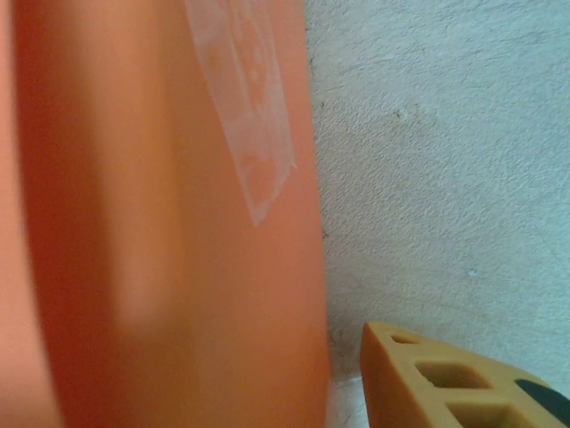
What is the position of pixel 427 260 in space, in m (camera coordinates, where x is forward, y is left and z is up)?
(0.090, -0.037, -0.013)

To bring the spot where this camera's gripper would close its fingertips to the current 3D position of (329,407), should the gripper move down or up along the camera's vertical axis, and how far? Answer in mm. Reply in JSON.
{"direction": "down", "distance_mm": 21}

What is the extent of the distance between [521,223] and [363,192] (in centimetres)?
3.8

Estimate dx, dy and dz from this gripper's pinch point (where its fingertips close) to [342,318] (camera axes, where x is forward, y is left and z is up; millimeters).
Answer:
(4, -16, 4)

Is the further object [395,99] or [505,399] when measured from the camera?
[395,99]

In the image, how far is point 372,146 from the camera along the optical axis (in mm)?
89

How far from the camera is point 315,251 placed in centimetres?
9.1

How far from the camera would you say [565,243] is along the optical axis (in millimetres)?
82

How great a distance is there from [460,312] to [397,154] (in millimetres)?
44

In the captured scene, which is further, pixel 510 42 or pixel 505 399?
pixel 510 42

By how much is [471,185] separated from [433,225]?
13mm

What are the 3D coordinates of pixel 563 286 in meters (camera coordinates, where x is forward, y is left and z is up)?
(0.084, -0.068, -0.018)

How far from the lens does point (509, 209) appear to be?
3.30 inches

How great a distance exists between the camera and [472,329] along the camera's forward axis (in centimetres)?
9.0

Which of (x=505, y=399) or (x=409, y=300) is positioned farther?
(x=409, y=300)

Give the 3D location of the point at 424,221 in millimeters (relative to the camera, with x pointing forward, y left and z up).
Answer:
(89, -36, -2)

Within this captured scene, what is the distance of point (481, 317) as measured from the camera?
8.9cm

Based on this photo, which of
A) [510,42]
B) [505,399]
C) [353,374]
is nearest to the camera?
[505,399]

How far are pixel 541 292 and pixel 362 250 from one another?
1.73 inches

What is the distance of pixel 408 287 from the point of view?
9.2 cm

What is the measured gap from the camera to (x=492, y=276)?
0.09 m

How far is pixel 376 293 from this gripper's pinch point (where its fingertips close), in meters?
0.03

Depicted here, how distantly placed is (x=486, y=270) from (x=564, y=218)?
0.068 feet

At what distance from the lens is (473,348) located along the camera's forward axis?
0.09 metres

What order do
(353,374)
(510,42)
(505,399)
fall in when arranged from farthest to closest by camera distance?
(353,374), (510,42), (505,399)
